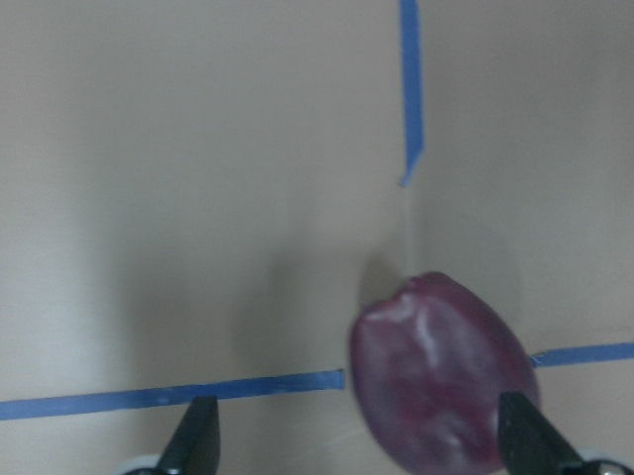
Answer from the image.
**Question:** Checking: how far is pixel (37, 391) from my camera right now? Tell me briefly.
**Answer:** I'd say 23.1 cm.

**Question:** Need depth of pixel (488, 33) from the camera. Tell me briefly.
**Answer:** It's roughly 22.7 cm from the lens.

**Question:** distance camera pixel (590, 339)
Tell me briefly.
**Answer:** That's 25.4 cm.

**Question:** What is the distance between the camera and pixel (452, 160)? Tell me briefly.
**Answer:** Around 23.4 cm.

**Question:** How far back from the lens is pixel (84, 174)? Tell me briefly.
**Answer:** 21.9 cm, roughly.

**Question:** Between pixel (37, 391) and pixel (488, 33), what's the distance? Tell me briefly.
**Answer:** Close to 28.8 cm.

**Question:** does the camera sit more than 10 cm from pixel (617, 84)
**Answer:** yes

**Question:** What's the camera depth reading for pixel (13, 326)? Tell me briefly.
**Answer:** Pixel (13, 326) sits about 22.5 cm away.

